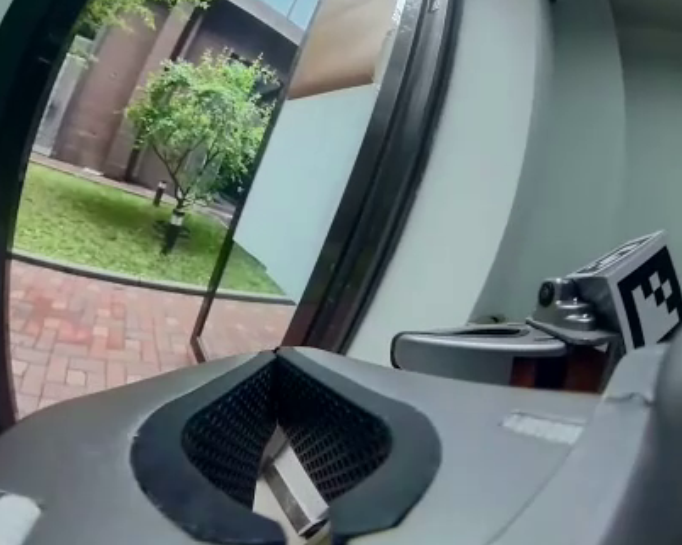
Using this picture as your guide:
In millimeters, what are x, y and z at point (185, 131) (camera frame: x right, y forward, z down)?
(-1835, 2375, -1678)

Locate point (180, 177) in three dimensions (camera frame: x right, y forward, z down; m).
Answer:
(-2.292, 3.017, -1.323)

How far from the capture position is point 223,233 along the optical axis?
13.873 feet

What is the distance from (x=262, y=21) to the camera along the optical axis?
171.74 inches

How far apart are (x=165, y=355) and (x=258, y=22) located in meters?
7.743

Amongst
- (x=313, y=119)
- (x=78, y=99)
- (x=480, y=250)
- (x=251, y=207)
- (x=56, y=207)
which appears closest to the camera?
(x=480, y=250)

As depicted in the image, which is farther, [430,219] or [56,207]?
[56,207]

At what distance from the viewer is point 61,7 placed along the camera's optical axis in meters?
0.079

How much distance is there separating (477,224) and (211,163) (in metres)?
3.556

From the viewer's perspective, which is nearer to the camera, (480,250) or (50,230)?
(480,250)

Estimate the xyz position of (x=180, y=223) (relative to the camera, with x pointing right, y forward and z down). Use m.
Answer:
(-1.651, 2.275, -0.461)

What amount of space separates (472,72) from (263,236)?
0.985 meters

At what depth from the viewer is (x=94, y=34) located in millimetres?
2417

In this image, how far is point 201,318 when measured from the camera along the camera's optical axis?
136.2 cm

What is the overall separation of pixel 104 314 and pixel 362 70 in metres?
1.956

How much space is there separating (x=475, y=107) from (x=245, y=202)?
107.2cm

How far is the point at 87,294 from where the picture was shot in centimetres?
123.3

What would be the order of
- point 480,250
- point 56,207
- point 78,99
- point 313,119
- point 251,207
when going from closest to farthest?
point 480,250, point 313,119, point 251,207, point 56,207, point 78,99

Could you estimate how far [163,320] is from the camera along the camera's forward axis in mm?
1547

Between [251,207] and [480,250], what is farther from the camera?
[251,207]

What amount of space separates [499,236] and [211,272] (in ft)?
8.717

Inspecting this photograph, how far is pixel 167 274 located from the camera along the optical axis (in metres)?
2.047

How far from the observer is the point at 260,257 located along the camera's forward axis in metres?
1.059
